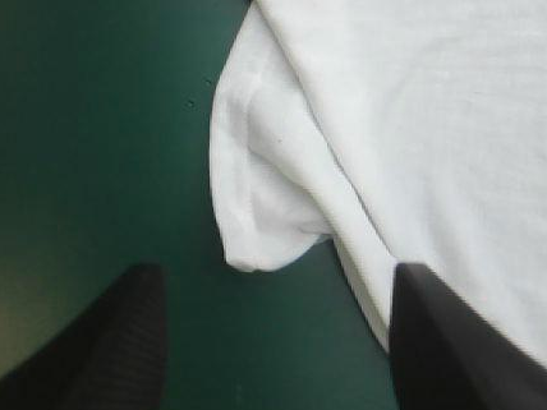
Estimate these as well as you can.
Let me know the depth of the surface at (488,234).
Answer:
0.306 m
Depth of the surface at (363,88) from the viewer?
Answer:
0.306 m
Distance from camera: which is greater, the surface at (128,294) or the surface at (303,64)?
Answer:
The surface at (303,64)
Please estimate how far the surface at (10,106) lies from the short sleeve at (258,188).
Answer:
0.125 m
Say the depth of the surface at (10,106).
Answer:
0.302 m
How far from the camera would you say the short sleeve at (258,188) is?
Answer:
0.303 m
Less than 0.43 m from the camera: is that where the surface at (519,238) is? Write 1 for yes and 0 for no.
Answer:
1
